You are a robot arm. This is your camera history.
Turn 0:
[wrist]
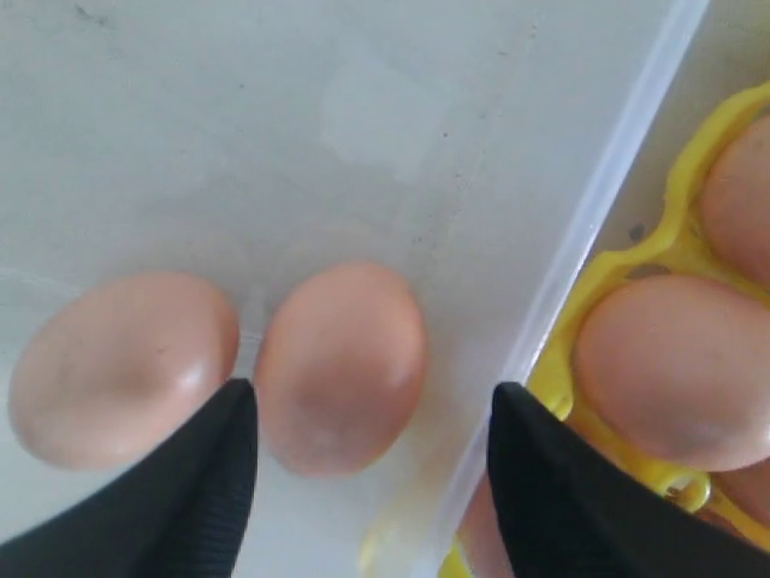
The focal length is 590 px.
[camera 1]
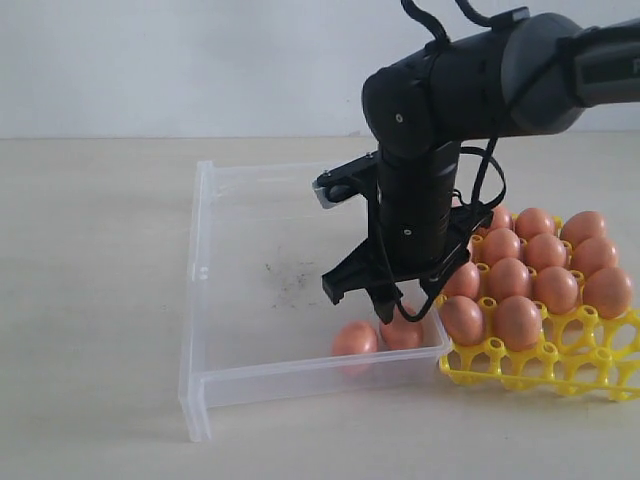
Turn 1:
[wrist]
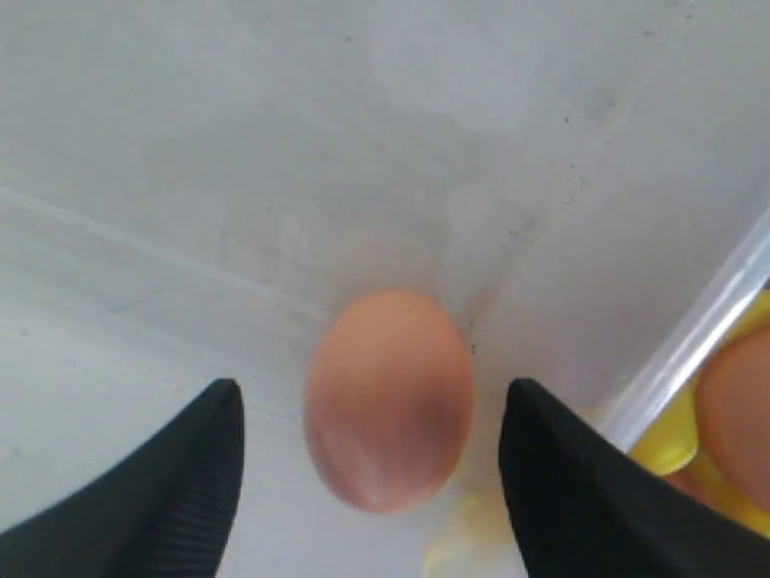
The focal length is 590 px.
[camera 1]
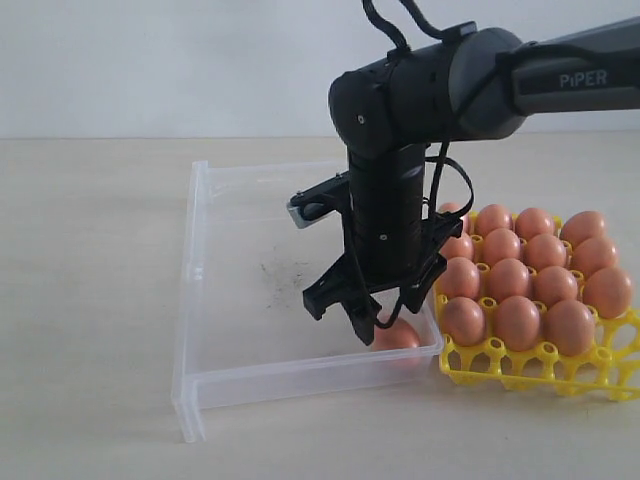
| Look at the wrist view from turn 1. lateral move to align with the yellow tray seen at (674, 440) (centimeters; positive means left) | -6.4 |
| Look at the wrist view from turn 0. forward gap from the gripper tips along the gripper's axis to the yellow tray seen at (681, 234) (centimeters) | 3.1 |
